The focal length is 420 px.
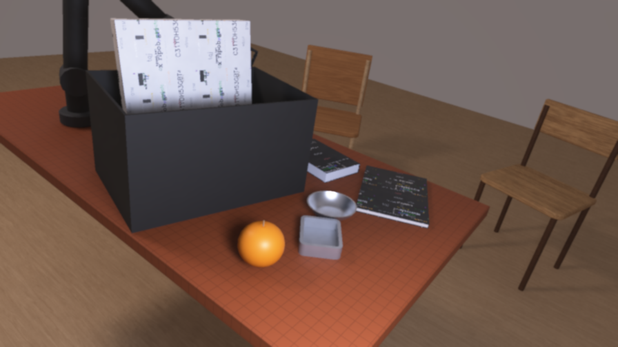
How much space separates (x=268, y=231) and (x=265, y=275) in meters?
0.074

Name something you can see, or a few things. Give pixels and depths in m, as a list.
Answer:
- book [330,163]: 1.059 m
- box [182,63]: 0.822 m
- tray [320,235]: 0.812 m

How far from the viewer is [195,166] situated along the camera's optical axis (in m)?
0.761

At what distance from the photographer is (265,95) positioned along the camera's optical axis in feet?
3.336

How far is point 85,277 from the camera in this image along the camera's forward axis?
70.42 inches

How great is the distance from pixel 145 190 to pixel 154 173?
34 mm

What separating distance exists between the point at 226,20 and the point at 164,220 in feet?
1.341

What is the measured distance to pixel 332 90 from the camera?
110.07 inches

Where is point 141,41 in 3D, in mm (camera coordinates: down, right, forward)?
(-242, -307, 772)

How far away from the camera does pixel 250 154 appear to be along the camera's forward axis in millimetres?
824

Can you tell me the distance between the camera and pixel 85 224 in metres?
2.109

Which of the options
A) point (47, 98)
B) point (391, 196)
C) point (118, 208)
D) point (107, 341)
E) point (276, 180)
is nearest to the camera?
point (118, 208)

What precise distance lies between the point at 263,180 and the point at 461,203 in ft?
1.611

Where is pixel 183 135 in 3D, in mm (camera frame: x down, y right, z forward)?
(-65, -215, 719)

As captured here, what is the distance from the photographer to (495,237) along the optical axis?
8.367 ft

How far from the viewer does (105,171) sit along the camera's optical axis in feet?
2.727

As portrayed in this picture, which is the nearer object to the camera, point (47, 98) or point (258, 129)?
point (258, 129)

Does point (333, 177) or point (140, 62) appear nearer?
point (140, 62)
